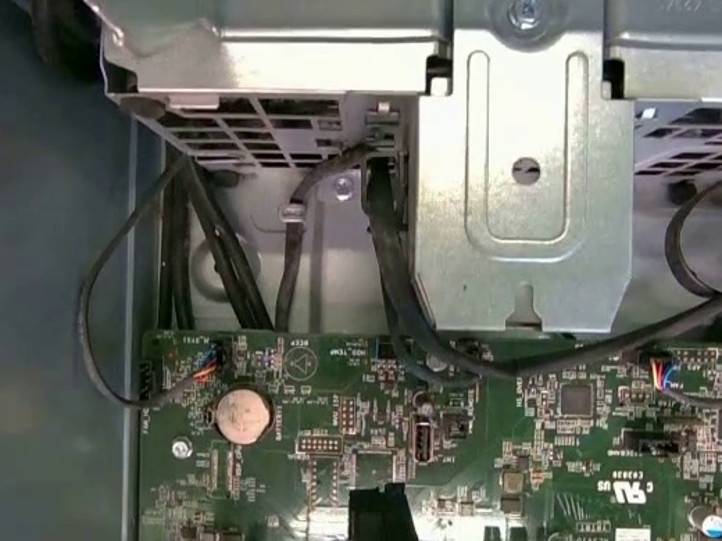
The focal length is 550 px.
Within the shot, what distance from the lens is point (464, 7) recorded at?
0.125 meters

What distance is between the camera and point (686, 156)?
179 millimetres

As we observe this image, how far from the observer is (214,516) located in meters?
0.202

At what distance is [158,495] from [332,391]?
0.077 metres

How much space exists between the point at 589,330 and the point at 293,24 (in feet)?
0.313

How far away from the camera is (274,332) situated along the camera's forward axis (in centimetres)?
20.5

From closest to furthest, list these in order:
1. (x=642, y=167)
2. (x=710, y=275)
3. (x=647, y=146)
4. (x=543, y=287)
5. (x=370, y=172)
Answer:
(x=543, y=287), (x=370, y=172), (x=647, y=146), (x=642, y=167), (x=710, y=275)

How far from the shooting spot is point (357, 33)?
12.5cm

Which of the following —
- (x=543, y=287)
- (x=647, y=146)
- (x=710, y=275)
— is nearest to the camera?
(x=543, y=287)

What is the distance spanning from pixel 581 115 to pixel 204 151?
4.69 inches

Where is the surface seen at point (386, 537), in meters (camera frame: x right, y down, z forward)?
(0.006, 0.059, 0.120)

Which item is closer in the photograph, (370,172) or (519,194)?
(519,194)

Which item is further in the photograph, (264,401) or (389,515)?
(264,401)

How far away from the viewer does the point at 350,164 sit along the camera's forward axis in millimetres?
181

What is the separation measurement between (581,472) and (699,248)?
0.099m

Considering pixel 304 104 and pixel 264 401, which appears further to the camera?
pixel 264 401

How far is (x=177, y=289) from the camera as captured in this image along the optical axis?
21.8cm

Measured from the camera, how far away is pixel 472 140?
0.124 m

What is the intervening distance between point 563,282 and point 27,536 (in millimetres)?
149

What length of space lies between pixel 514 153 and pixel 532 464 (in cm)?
12.9

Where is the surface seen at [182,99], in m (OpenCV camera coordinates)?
(-0.042, -0.040, 0.130)

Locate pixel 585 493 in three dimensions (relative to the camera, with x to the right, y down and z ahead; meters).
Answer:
(0.083, 0.082, 0.202)

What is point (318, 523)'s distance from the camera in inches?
7.94
